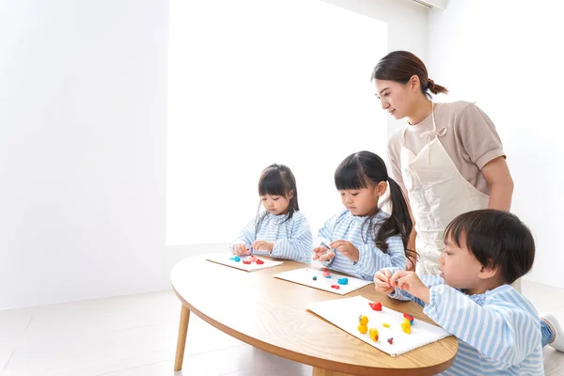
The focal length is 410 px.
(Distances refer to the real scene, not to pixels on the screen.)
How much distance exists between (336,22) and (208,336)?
310 centimetres

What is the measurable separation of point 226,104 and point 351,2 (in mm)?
1469

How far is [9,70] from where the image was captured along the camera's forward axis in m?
2.24

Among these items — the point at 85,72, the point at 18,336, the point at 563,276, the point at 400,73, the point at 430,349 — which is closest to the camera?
the point at 430,349

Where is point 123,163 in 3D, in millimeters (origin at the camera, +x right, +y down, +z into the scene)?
(-1010, -159, 2584)

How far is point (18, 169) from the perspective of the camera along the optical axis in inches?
89.5

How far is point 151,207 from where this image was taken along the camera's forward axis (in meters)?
2.69

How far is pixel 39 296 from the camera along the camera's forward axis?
2340 mm

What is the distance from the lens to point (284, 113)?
3.61m

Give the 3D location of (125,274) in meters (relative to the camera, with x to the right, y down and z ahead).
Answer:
(-1.01, 0.56, 2.60)

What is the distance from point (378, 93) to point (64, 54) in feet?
6.17

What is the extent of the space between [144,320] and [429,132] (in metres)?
1.70

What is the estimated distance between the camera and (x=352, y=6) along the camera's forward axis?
3.57m

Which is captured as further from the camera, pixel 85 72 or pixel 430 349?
pixel 85 72

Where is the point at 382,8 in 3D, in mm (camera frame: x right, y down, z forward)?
(935, -1672, 3781)

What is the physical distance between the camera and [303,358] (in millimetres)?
771

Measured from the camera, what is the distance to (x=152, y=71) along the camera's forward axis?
2668 millimetres

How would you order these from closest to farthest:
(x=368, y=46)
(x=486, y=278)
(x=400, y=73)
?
(x=486, y=278), (x=400, y=73), (x=368, y=46)

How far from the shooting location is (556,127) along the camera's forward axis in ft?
10.2

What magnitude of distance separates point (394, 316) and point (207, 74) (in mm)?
2611

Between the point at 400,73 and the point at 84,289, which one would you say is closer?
the point at 400,73

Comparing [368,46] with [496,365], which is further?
[368,46]

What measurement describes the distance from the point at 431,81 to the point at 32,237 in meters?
2.25
